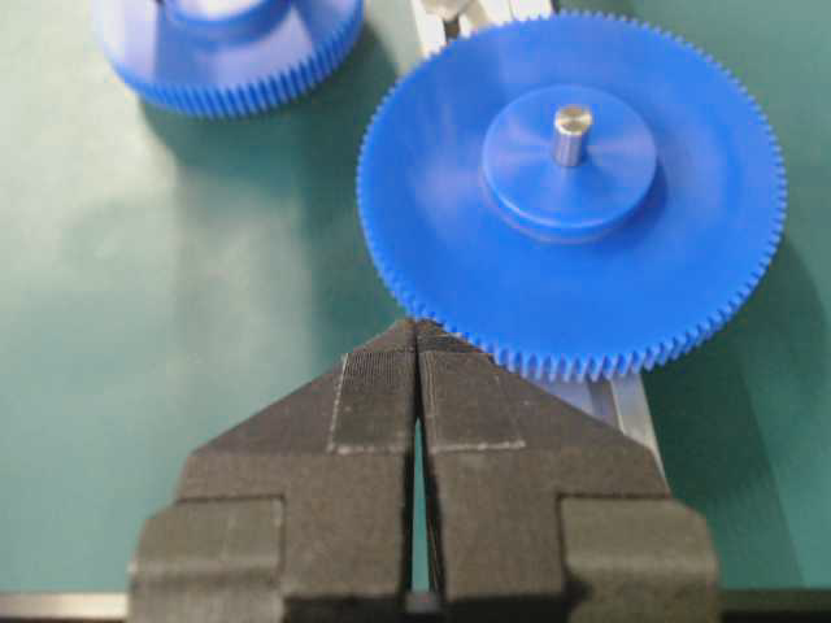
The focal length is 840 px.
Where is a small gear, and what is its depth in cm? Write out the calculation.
Position in the image: (198, 57)
Edge pixels: (109, 59), (343, 59)
Apparent span = 343 − 109 = 234 px
True span ≈ 10.2 cm
Depth = focal length × true span / apparent span = 840 × 10.2 / 234 = 36.6 cm
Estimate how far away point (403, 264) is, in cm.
28.3
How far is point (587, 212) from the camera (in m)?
0.28
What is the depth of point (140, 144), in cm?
37.6
